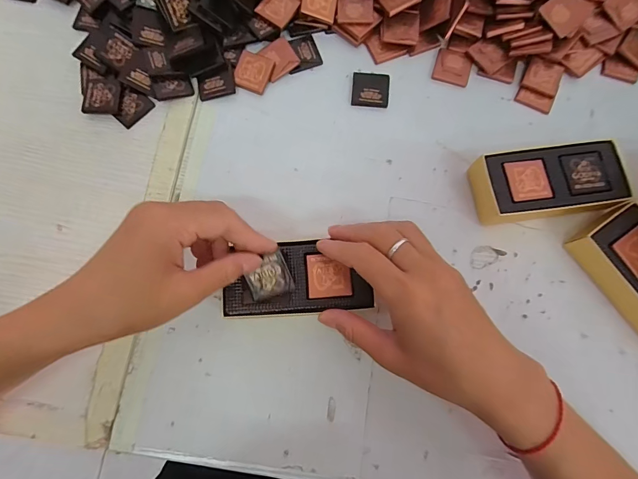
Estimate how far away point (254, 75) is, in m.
0.335
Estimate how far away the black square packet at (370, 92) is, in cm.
34.1
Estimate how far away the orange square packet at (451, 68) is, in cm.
34.7
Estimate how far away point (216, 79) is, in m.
0.332
